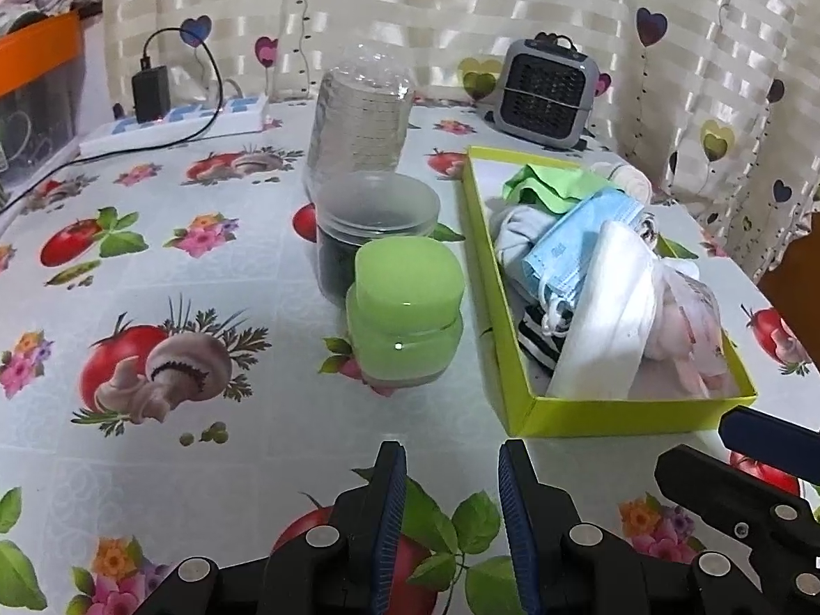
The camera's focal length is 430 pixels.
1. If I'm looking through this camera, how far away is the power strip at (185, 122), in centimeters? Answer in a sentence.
The distance from the camera to the power strip at (185, 122) is 38.6 centimeters.
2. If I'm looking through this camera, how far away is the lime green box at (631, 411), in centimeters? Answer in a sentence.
The distance from the camera to the lime green box at (631, 411) is 19.9 centimeters.
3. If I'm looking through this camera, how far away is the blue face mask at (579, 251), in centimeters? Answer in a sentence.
The distance from the camera to the blue face mask at (579, 251) is 22.0 centimeters.
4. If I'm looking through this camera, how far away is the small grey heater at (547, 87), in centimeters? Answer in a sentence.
The distance from the camera to the small grey heater at (547, 87) is 44.9 centimeters.
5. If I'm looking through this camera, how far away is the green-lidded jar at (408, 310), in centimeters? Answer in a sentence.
The distance from the camera to the green-lidded jar at (408, 310) is 17.6 centimeters.
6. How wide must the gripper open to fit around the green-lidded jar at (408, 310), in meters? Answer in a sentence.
The estimated width of the green-lidded jar at (408, 310) is 0.052 meters.
